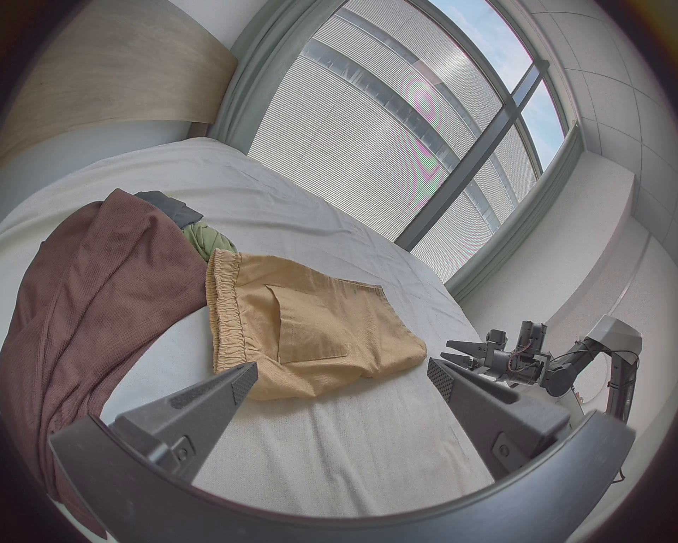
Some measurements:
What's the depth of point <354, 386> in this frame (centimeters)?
27.3 cm.

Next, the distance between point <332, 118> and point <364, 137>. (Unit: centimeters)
23.2 cm.

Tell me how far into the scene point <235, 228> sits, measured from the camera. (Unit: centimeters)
37.7 cm.

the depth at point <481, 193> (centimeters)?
125.2 cm.

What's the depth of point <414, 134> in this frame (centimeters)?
101.7 cm.

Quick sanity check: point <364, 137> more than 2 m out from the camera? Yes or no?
No.

